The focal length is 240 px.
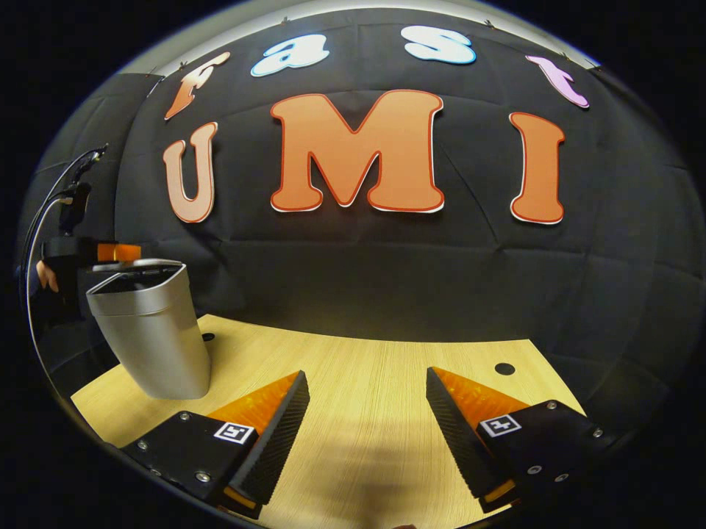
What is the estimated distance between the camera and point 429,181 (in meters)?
0.400

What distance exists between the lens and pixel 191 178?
49.7cm

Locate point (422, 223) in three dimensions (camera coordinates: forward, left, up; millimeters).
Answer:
(436, -135, 91)

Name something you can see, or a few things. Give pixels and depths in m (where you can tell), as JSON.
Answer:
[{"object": "light wooden desk", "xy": [364, 382], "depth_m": 0.428}, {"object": "garbage bin", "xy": [154, 334]}]

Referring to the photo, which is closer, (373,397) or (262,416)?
(262,416)

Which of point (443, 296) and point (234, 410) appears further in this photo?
point (443, 296)

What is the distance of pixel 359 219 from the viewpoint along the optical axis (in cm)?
45.8

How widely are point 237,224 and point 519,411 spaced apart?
0.612 m

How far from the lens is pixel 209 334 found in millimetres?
591

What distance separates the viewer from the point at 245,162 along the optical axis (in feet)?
1.497

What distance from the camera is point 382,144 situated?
1.288 feet

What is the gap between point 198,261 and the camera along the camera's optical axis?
1.973ft

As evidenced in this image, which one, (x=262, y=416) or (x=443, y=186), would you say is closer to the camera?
(x=262, y=416)

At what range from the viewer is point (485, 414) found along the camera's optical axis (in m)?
0.073

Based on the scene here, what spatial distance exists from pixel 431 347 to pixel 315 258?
14.81 inches

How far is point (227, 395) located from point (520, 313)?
2.324 feet

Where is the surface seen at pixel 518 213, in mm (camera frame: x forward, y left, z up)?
(379, -333, 121)

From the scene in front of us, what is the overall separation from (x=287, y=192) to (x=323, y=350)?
1.411 feet
